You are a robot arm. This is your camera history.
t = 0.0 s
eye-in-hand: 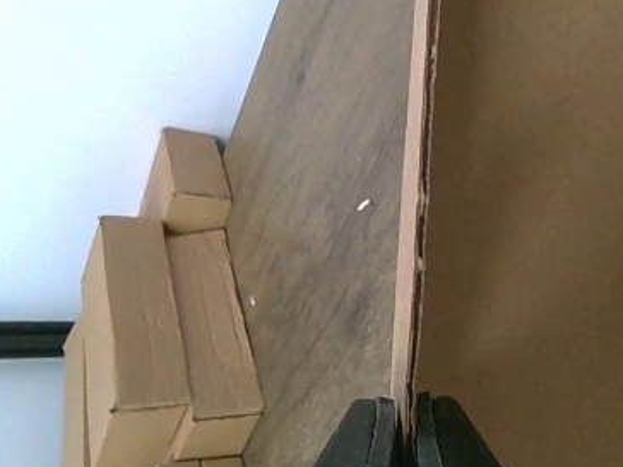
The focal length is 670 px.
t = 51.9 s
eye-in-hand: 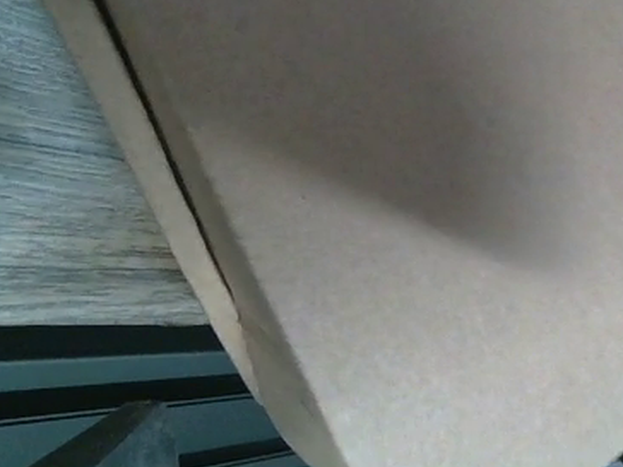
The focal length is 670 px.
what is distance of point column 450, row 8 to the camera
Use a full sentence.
From where the picture was taken, point column 450, row 8 is about 0.09 meters away.

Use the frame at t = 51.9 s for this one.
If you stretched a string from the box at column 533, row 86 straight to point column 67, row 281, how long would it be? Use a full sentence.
The vector from the box at column 533, row 86 to point column 67, row 281 has a length of 0.10 meters.

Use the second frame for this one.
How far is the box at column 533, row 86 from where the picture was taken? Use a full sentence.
The estimated depth of the box at column 533, row 86 from the camera is 0.10 meters.

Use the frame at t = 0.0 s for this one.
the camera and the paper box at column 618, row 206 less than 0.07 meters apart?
nope

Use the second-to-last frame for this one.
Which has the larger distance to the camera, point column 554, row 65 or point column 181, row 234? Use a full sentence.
Depth comparison of point column 554, row 65 and point column 181, row 234: the farther is point column 181, row 234.

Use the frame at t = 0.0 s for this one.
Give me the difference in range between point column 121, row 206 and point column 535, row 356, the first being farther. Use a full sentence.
Compared with point column 535, row 356, point column 121, row 206 is farther from the lens by 0.57 meters.

